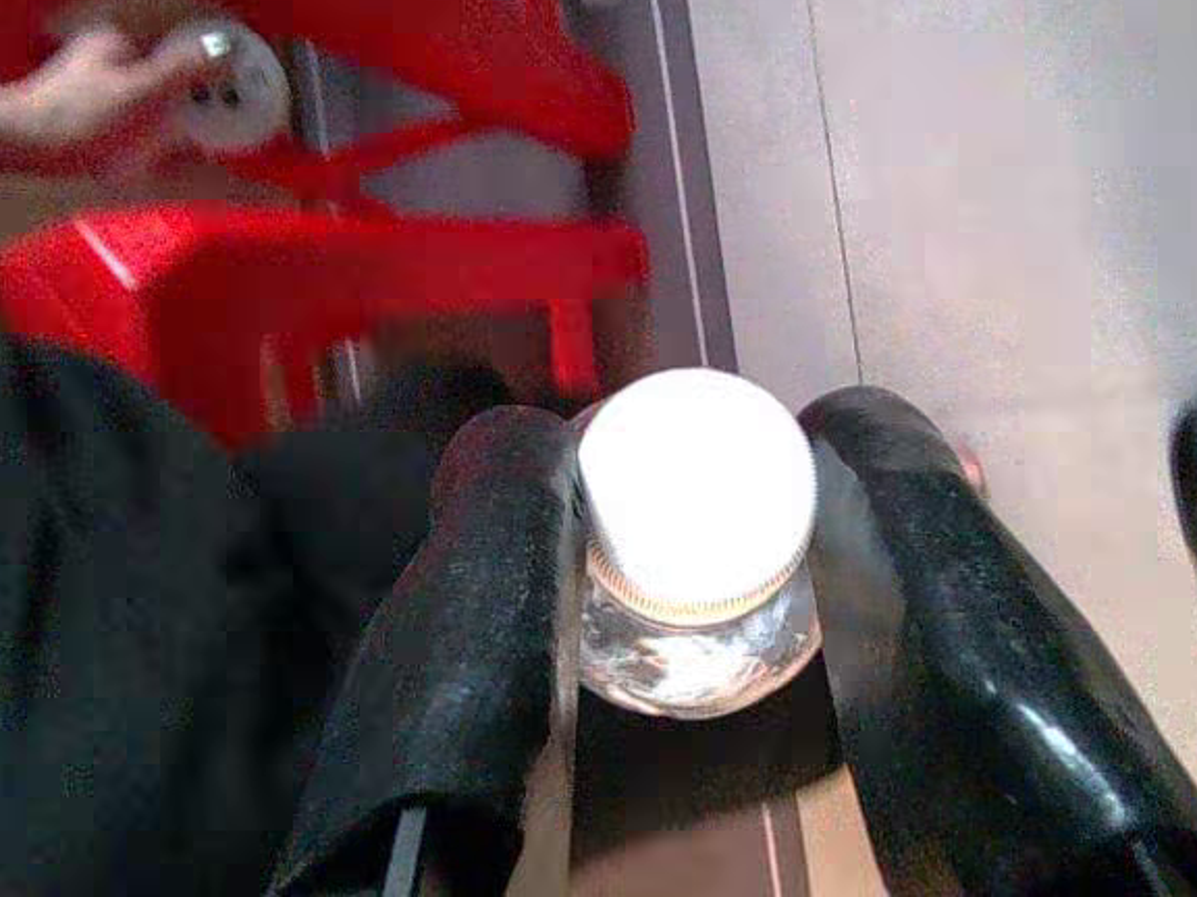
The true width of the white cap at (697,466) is 2.4 centimetres.
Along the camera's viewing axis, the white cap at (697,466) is 9.0 centimetres out.
